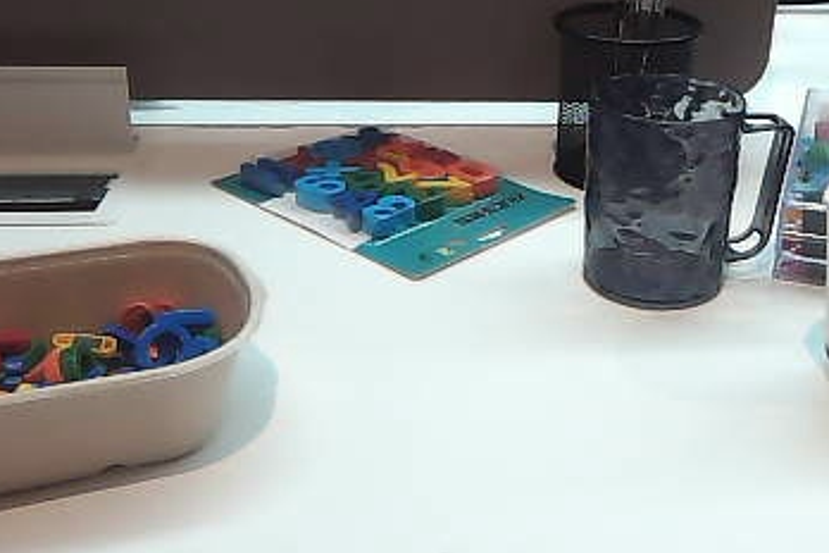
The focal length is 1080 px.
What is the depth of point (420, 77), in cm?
72.7
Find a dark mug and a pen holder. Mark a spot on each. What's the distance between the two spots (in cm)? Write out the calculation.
Dark mug: at (663, 144), depth ~ 49.2 cm
Pen holder: at (603, 44), depth ~ 62.6 cm
Difference in the image plane ~ 7.0 cm
Depth difference = 62.6 - 49.2 = 13.4 cm
Distance = sqrt(difference in the image plane**2 + depth difference**2) = sqrt(7.0**2 + 13.4**2) = 15.1 cm
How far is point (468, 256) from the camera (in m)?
0.569
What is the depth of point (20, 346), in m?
0.434
